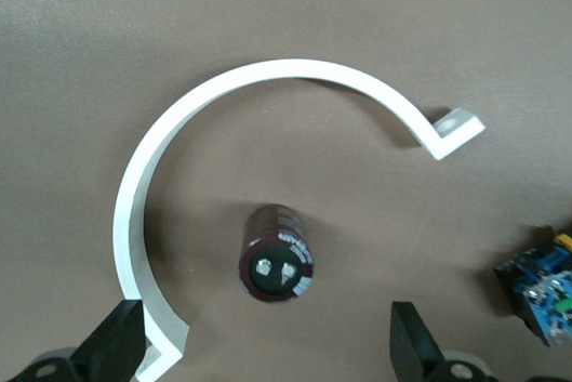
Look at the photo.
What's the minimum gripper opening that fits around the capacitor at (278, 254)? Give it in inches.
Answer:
Somewhere near 1.1 in.
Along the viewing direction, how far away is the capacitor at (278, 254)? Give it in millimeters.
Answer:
Around 159 mm.
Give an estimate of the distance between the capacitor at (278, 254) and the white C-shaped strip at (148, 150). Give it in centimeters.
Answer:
That's roughly 6.9 cm.
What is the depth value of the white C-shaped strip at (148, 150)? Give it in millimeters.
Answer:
Looks like 173 mm.
